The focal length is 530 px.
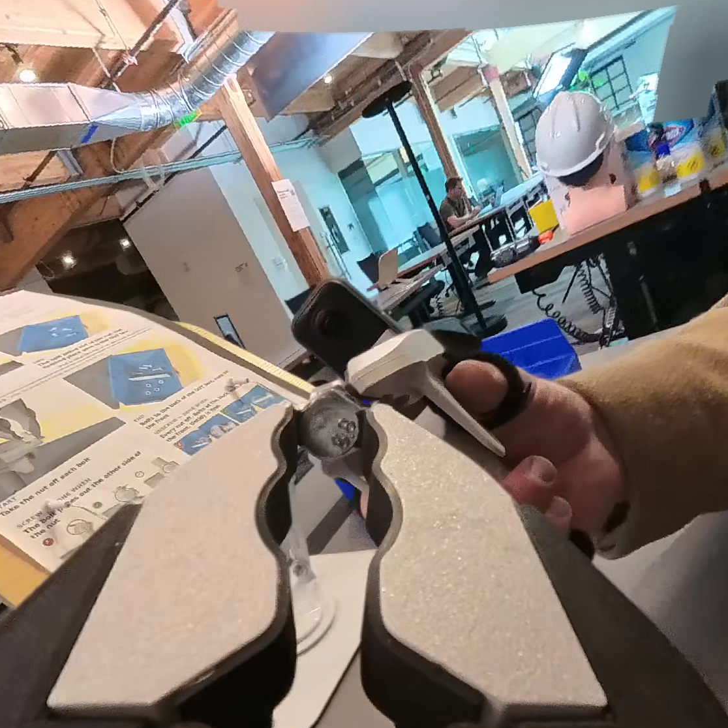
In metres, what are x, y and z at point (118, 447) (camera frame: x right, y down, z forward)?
(-0.205, 0.073, 0.415)

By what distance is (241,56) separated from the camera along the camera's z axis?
13.881 feet

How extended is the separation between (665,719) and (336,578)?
1.641 feet

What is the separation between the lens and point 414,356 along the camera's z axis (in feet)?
0.630

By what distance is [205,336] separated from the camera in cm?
58.6

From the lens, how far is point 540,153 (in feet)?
5.843

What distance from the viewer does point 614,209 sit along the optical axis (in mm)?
1793

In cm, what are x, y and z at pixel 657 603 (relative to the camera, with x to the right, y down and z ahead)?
(18.7, 15.8, 32.7)

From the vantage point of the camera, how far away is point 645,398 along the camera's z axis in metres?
0.299

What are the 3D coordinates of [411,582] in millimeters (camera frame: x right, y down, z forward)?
(7, 33, 74)

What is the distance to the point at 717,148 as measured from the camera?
5.727 feet

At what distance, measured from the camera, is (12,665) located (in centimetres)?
5.8

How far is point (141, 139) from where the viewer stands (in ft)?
17.263
